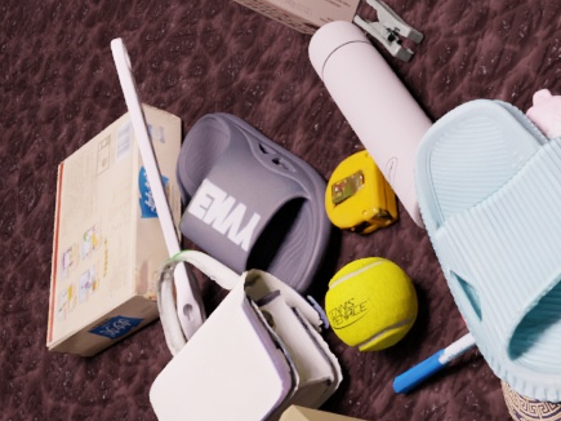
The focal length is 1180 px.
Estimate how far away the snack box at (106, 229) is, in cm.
116.3
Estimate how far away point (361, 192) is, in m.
0.914
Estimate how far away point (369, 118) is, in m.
0.890
